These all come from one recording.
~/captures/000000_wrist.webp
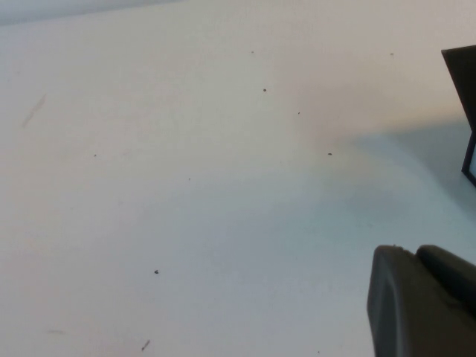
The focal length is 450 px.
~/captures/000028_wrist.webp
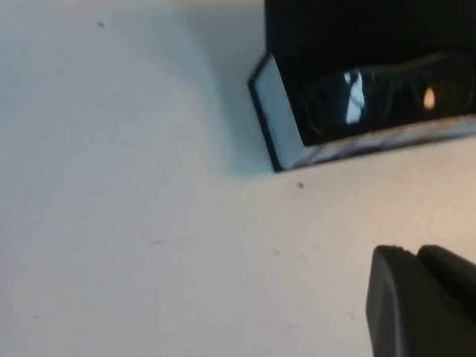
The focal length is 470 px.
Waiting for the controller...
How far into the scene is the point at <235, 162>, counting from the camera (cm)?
Roughly 30.7 cm.

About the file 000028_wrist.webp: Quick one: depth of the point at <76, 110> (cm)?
Roughly 29.5 cm.

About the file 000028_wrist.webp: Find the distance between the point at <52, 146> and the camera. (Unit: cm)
Roughly 28.3 cm.

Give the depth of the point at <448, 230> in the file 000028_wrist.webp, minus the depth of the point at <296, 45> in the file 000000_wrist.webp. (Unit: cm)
-22.0 cm.

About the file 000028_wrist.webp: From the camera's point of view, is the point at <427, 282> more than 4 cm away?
Yes.

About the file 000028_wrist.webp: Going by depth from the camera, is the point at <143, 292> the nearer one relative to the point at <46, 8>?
Yes.

